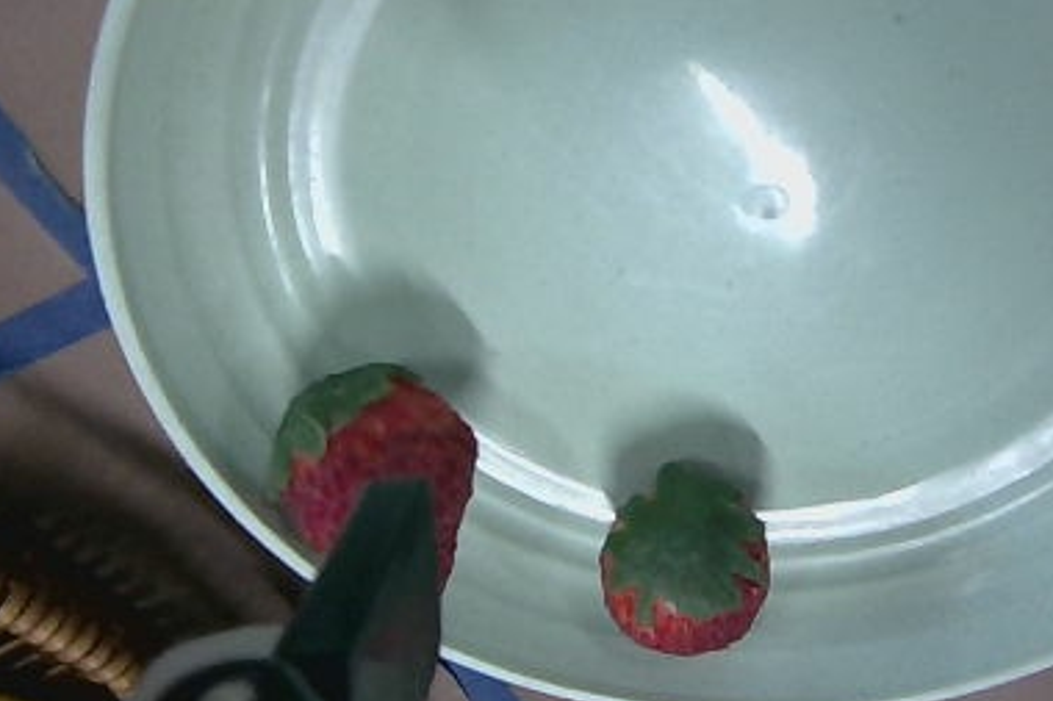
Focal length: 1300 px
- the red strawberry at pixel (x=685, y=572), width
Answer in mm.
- 28 mm.
